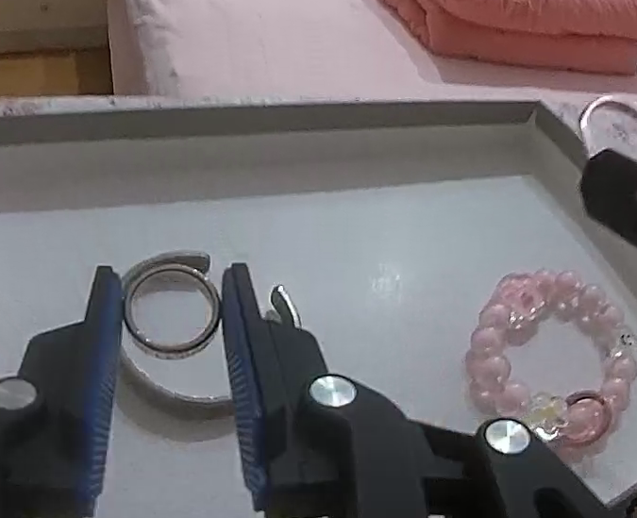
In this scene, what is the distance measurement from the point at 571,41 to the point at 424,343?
124.6cm

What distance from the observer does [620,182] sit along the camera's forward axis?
133mm

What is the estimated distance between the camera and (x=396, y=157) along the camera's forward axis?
29.3cm

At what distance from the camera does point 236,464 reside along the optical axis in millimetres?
172

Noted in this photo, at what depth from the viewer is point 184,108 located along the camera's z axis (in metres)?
0.24

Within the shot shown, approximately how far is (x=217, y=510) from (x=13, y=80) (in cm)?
175.9

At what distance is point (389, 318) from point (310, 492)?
6.11 inches

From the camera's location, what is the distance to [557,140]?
12.30 inches

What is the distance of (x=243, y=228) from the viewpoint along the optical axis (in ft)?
0.80

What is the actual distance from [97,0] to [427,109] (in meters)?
1.69

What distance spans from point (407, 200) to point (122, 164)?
136 millimetres

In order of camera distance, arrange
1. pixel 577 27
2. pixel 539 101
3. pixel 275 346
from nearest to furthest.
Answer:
1. pixel 275 346
2. pixel 539 101
3. pixel 577 27

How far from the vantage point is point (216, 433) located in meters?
0.18

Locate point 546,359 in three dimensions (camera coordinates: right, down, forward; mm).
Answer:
(96, 44, 226)

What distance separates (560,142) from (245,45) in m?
0.85

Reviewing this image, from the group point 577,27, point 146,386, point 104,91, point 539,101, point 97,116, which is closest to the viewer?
point 146,386

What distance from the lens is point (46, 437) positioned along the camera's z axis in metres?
0.07

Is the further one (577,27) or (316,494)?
(577,27)

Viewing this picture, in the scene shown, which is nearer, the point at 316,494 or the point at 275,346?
the point at 316,494

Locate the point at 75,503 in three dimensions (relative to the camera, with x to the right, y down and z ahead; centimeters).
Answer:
(-2.8, 3.2, 6.4)

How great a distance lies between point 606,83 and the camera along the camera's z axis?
127.5 centimetres

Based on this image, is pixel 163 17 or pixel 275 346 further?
pixel 163 17

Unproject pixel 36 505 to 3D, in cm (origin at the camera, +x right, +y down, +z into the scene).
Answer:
(-3.3, 3.3, 6.3)
